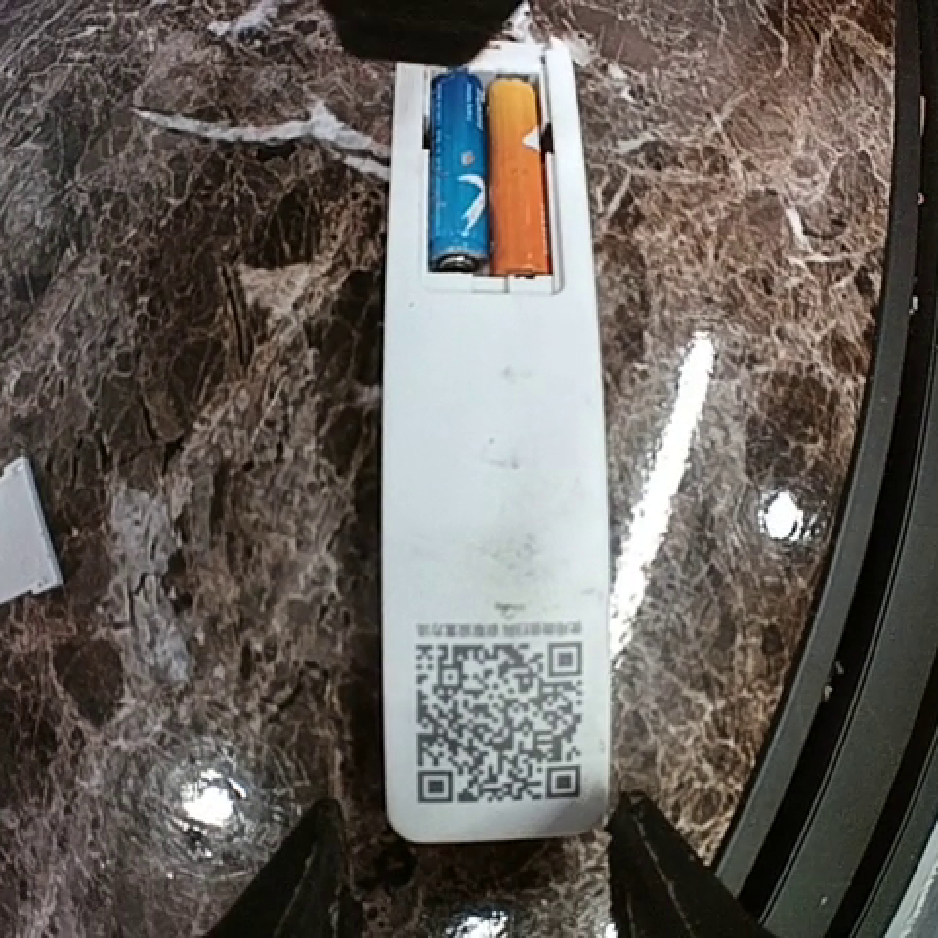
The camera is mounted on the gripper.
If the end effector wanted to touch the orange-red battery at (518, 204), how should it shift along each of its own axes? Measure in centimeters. The gripper should go 0.6 centimetres right, 8.5 centimetres up and 5.7 centimetres forward.
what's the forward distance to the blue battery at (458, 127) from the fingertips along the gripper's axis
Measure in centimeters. Around 6.6 centimetres forward.
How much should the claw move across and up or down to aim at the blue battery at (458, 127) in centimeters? Go 0.4 centimetres left and 9.9 centimetres up.
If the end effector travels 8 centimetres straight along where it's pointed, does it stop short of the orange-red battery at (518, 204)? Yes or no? No
